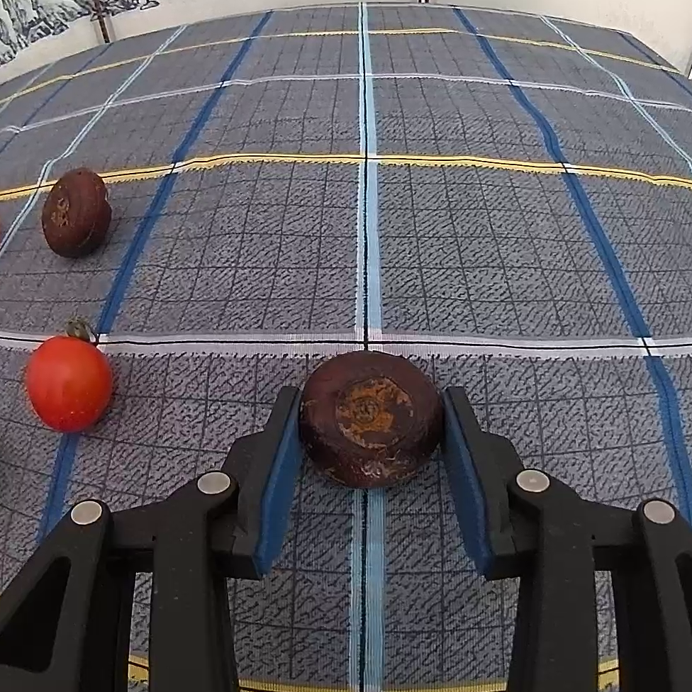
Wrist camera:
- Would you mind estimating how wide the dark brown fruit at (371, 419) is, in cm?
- 3.6 cm
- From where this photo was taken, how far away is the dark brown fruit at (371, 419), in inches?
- 4.1 in
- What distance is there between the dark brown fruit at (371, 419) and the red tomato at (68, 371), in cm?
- 9.4 cm
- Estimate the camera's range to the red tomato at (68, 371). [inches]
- 4.3 in
